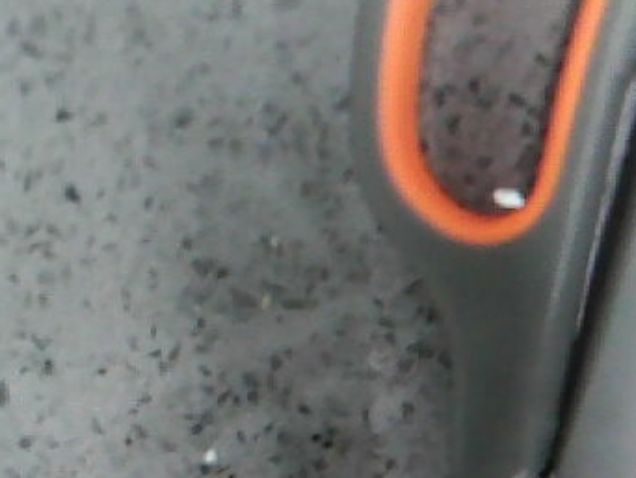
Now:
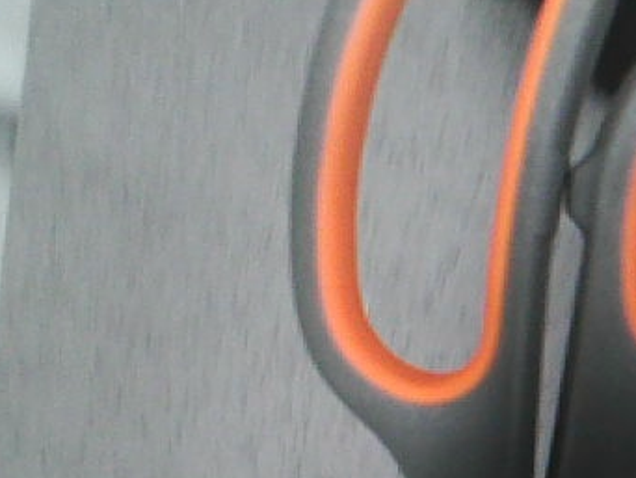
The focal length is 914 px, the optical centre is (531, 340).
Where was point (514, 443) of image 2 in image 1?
moved
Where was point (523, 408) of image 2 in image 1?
moved
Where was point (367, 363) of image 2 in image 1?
moved
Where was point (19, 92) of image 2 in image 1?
out of view
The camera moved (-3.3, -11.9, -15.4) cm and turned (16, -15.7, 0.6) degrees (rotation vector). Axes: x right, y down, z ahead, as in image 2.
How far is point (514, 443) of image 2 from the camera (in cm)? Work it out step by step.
In image 1: it moved, so can't triangulate
Depth by eye ~ 11.7 cm
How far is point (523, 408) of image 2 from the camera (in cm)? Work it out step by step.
In image 1: it moved, so can't triangulate
Depth by eye ~ 11.7 cm
